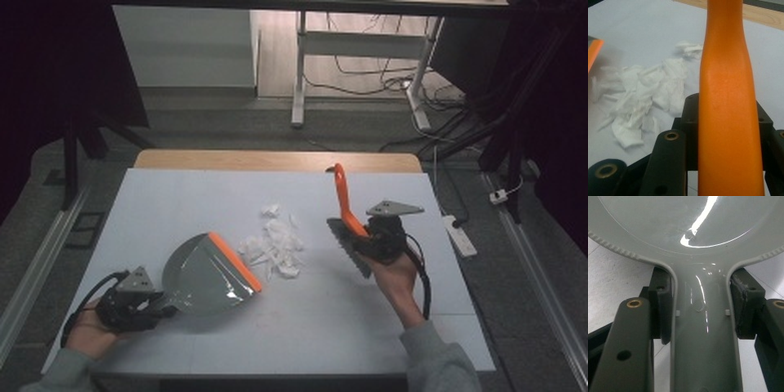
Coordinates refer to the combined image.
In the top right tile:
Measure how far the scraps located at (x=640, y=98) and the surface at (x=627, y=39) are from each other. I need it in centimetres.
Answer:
Roughly 19.6 cm in a straight line.
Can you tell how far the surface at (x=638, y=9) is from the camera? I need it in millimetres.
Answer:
Around 450 mm.
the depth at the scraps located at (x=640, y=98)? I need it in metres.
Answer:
Somewhere near 0.228 m.
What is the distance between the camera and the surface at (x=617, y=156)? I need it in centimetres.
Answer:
The depth is 21.1 cm.
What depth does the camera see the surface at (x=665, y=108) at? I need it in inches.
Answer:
It's roughly 9.2 in from the lens.
